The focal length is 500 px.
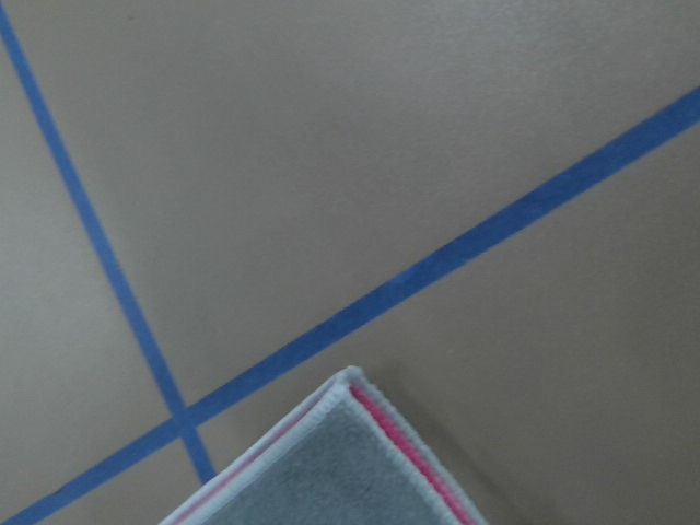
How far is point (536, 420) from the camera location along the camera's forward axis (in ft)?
0.597

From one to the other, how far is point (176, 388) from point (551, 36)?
21.8 centimetres

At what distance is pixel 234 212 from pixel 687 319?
0.180 m

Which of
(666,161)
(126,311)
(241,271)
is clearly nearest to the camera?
(666,161)

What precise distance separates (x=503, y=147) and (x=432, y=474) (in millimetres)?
127

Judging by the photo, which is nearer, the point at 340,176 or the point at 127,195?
the point at 340,176

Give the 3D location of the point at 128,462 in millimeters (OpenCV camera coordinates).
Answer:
(-110, 100, 251)

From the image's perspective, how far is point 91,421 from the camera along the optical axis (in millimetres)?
261

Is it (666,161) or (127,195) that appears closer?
(666,161)

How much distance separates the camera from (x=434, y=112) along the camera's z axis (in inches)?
7.72

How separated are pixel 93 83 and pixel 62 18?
45mm

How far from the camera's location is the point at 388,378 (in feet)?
0.663

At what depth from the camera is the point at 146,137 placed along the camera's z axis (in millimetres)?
249

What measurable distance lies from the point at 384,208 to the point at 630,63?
0.099 m

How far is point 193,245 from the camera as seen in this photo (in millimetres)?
238

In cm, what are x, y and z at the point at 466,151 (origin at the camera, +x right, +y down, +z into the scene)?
(4.4, -4.2, 19.2)

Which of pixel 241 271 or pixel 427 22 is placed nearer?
pixel 427 22

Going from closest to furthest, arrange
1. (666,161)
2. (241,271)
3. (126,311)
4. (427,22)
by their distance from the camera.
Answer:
(666,161) < (427,22) < (241,271) < (126,311)

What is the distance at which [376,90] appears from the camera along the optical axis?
0.672 feet

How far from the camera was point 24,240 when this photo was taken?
280 mm

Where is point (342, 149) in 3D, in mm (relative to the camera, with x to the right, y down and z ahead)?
(-3, -46, 210)

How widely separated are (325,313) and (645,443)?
12.5 centimetres

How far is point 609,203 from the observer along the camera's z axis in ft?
0.570
